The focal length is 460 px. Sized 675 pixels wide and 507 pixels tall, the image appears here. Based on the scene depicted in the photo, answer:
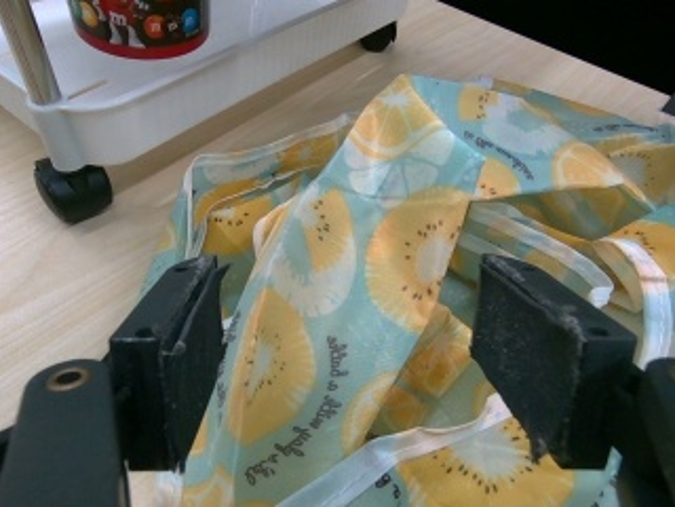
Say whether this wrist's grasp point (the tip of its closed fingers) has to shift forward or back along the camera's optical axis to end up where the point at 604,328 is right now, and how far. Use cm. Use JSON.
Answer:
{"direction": "back", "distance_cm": 4.1}

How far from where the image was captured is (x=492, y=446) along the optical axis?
15.2 centimetres

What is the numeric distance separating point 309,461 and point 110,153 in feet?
0.551

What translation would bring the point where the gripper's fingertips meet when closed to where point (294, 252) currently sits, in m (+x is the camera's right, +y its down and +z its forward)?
(-0.018, -0.008, 0.041)

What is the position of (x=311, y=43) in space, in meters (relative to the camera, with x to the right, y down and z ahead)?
(-0.017, -0.135, 0.294)

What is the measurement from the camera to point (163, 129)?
0.752ft

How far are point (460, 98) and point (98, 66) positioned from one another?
0.223m

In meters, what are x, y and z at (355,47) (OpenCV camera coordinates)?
(0.016, -0.186, 0.415)

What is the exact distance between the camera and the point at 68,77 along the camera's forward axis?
0.266 meters

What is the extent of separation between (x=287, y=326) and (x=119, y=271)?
0.416 feet

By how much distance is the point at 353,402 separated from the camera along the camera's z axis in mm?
145

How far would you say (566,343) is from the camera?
0.073 metres

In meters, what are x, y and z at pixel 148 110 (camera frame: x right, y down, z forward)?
(-0.091, -0.069, 0.215)

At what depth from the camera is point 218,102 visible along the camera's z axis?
0.252 meters

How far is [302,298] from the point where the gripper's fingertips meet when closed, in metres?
0.041

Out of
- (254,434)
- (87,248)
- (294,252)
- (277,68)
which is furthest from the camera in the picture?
(277,68)

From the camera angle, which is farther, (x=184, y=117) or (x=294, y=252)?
(x=184, y=117)

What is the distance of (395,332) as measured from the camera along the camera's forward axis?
0.509 ft

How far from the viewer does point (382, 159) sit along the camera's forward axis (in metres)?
0.175

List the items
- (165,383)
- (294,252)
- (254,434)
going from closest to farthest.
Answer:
(165,383)
(254,434)
(294,252)

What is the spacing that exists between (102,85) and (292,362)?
22.2cm

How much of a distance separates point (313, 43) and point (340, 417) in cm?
24.2

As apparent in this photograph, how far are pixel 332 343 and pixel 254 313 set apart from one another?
2.7cm

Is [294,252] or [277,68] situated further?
[277,68]

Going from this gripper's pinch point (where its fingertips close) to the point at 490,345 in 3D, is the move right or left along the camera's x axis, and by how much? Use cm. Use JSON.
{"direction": "right", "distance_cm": 2.9}

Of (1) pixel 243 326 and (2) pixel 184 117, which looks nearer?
(1) pixel 243 326

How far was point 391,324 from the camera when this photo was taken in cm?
15.6
